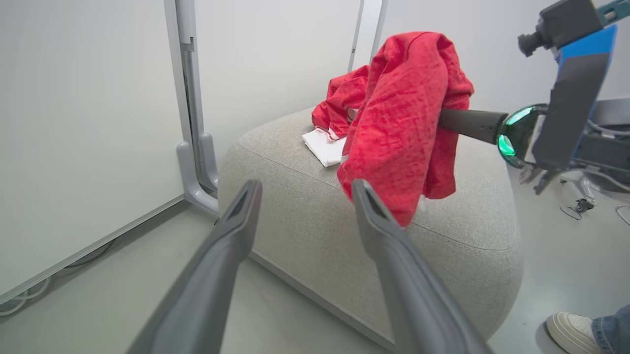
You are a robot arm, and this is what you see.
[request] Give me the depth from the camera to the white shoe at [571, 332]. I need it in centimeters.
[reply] roughly 48.5cm
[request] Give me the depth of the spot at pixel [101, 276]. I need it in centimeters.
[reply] roughly 54.7cm
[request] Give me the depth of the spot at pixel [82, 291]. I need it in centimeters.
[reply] roughly 51.1cm
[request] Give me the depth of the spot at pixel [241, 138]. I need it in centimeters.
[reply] roughly 50.8cm
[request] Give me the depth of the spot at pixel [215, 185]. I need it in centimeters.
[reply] roughly 77.6cm
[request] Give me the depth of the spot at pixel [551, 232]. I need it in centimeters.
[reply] roughly 89.6cm
